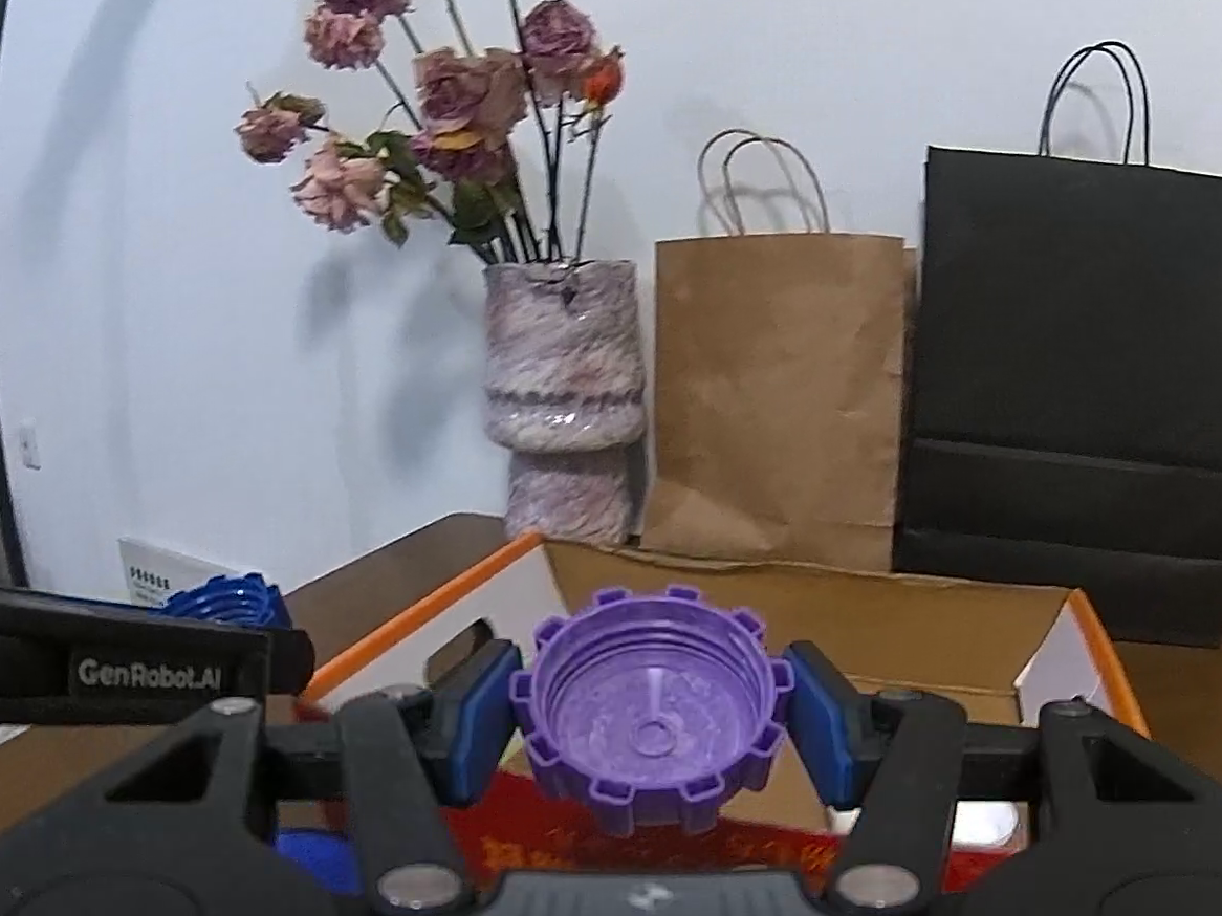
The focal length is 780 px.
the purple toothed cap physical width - 4.5 cm
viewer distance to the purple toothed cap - 14.0 cm
